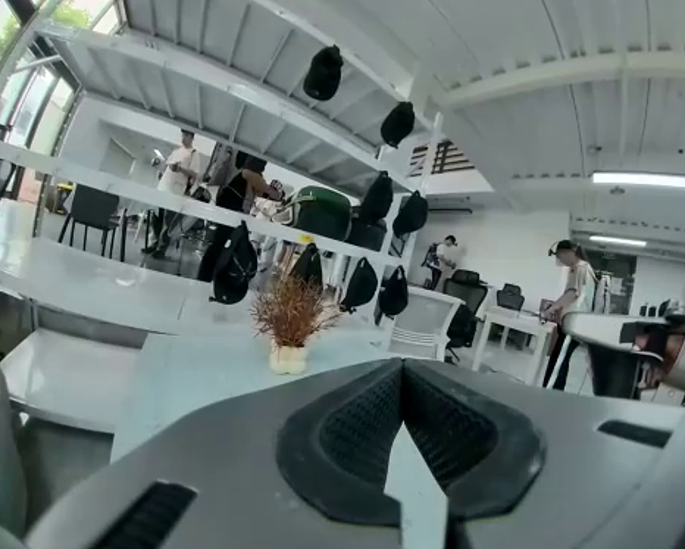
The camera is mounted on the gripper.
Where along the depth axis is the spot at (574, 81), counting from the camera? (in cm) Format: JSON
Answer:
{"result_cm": 71.0}
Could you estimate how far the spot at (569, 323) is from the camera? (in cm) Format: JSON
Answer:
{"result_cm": 15.2}
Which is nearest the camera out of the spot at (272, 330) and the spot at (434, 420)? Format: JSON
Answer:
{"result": "spot at (434, 420)"}
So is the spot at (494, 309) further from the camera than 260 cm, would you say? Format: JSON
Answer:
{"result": false}
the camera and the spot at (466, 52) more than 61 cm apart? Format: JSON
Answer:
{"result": true}
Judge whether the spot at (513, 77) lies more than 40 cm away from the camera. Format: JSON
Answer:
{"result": true}
